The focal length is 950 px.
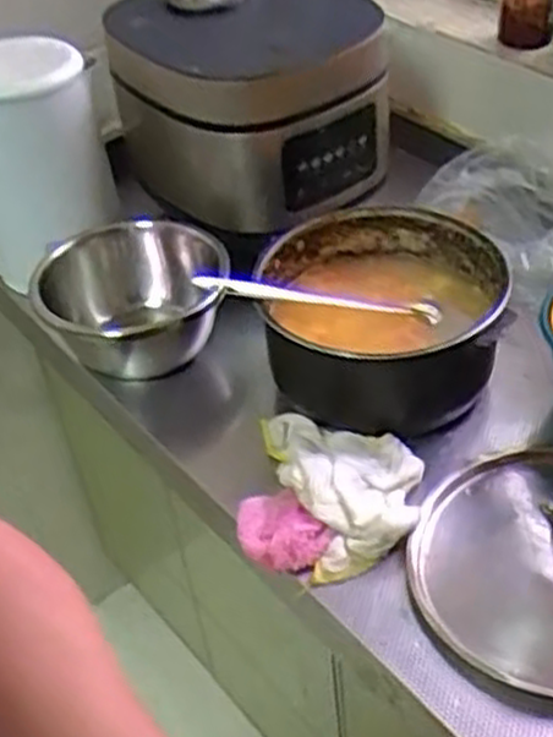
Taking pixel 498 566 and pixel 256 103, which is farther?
pixel 256 103

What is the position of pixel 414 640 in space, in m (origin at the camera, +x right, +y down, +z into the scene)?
(0.105, 0.207, 0.706)

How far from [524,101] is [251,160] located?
0.308 m

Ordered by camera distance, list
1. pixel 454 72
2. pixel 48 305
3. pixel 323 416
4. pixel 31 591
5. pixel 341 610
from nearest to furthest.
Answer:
pixel 31 591
pixel 341 610
pixel 323 416
pixel 48 305
pixel 454 72

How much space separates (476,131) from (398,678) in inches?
27.06

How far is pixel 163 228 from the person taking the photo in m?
0.983

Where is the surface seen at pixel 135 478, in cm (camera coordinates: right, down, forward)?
(-20.7, 16.1, 138.2)

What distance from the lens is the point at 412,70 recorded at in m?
1.151

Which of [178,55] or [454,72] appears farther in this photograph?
[454,72]

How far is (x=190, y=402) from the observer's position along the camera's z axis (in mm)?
1008

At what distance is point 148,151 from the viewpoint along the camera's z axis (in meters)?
1.123

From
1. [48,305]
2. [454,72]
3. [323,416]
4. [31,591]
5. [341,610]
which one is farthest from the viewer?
[454,72]

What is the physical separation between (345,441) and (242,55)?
420 millimetres

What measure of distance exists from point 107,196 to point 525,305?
18.42 inches

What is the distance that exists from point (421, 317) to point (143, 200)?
0.421 metres

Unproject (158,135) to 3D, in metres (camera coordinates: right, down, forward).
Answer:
(-0.135, -0.266, 1.105)

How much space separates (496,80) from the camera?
1092 mm

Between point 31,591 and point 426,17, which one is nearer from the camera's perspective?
point 31,591

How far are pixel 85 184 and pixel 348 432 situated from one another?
39.9cm

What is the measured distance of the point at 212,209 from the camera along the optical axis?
107.5 cm

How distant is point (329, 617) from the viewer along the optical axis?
73.0 centimetres

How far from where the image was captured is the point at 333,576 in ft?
2.441

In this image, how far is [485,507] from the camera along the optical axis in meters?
0.793
